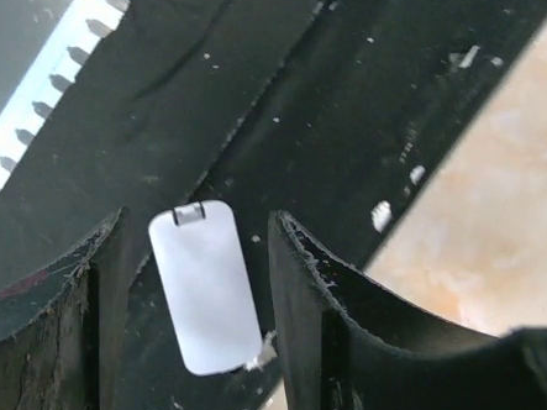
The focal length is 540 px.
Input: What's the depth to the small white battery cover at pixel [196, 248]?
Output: That's 173 mm.
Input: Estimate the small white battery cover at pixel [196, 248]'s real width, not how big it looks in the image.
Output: 27 mm wide.
